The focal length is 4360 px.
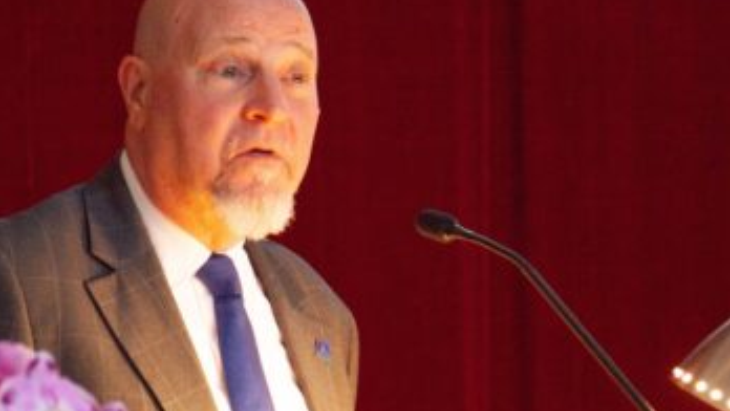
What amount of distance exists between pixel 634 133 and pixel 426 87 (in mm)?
568

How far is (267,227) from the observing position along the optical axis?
569cm

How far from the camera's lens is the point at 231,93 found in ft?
18.8

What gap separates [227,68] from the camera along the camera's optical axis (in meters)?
5.73

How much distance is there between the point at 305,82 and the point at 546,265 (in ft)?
7.36

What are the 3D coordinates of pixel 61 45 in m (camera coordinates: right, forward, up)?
(-0.50, 7.23, 0.27)

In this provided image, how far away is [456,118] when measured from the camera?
7.86 m

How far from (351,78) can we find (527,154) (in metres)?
0.45

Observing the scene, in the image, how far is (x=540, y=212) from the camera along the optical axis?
802cm

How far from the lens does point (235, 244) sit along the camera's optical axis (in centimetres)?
572

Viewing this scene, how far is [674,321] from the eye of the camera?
827 cm

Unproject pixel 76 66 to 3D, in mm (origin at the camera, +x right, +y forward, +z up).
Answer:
(-479, 7246, 232)

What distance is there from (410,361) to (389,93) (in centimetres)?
48

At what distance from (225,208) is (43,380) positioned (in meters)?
2.74

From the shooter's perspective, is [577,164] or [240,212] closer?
[240,212]

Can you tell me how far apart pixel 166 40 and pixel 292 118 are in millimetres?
201

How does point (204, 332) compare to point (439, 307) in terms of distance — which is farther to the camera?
point (439, 307)

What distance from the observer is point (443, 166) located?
7817mm

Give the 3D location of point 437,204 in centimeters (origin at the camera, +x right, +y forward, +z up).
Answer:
(13, 778, 0)

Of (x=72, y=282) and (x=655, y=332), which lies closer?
(x=72, y=282)

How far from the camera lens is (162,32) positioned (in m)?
5.82
